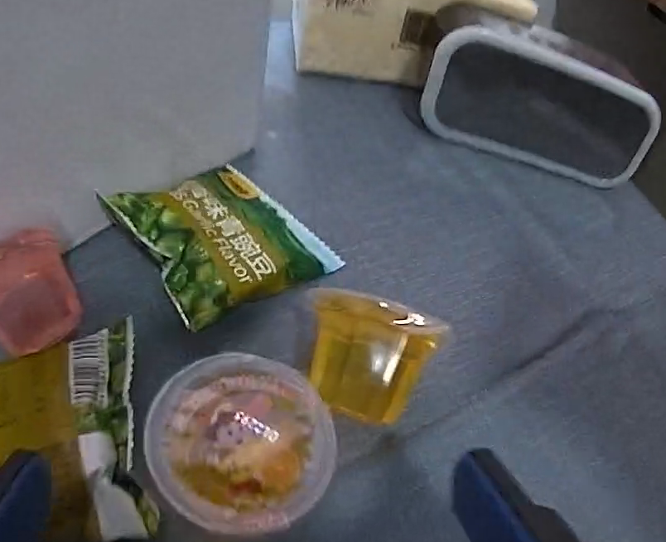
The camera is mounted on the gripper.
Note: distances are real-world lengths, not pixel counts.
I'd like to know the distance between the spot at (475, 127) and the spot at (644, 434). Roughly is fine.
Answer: 17 cm.
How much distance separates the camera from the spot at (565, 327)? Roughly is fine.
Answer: 20 cm.
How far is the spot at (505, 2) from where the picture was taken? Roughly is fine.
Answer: 25 cm.
